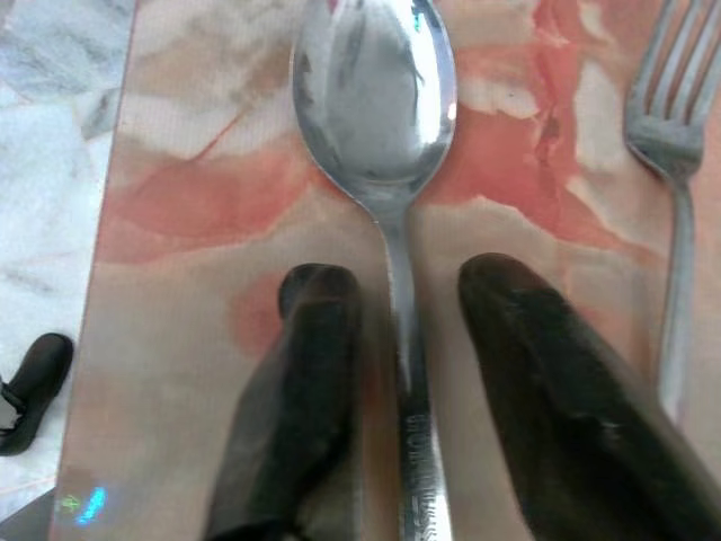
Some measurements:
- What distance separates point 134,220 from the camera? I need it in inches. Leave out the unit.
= 4.0
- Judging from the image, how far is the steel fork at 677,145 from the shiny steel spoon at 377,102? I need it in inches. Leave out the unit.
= 3.3
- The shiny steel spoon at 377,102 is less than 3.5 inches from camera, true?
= nope
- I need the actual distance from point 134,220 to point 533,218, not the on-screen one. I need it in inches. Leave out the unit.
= 3.9
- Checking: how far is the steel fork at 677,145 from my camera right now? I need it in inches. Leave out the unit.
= 4.9
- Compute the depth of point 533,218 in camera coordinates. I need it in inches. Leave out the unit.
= 4.7
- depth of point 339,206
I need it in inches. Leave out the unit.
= 4.2
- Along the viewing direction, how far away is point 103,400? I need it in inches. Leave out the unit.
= 3.8
